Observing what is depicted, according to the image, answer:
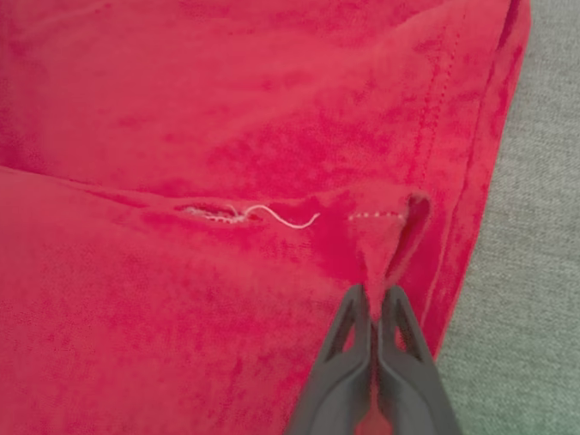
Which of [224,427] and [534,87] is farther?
[534,87]

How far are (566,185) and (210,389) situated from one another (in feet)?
0.38

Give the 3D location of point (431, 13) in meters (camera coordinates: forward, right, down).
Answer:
(0.136, 0.046, -0.066)

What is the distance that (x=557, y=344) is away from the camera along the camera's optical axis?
0.316ft

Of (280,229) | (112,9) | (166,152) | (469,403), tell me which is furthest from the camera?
(112,9)

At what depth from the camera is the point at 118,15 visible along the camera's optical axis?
209 millimetres

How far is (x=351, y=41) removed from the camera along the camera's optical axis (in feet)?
0.55

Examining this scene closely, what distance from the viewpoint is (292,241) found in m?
0.12

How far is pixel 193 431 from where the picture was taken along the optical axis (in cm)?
10.4

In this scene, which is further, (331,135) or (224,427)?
(331,135)

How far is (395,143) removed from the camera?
0.13 m

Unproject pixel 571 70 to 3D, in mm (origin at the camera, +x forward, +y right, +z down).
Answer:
(140, 100, -54)

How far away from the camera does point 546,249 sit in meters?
0.11

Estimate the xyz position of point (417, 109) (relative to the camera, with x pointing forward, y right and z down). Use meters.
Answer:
(0.133, 0.040, -0.035)

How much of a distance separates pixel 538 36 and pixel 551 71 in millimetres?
20

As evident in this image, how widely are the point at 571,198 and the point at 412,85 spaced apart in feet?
0.20

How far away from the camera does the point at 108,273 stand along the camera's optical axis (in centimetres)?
12.8

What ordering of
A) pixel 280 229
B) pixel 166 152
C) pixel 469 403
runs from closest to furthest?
pixel 469 403, pixel 280 229, pixel 166 152

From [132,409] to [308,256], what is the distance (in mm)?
58

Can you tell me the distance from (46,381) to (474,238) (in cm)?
12.1

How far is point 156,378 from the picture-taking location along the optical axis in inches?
4.43

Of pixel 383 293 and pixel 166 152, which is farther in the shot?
pixel 166 152

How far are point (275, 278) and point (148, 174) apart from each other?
67mm
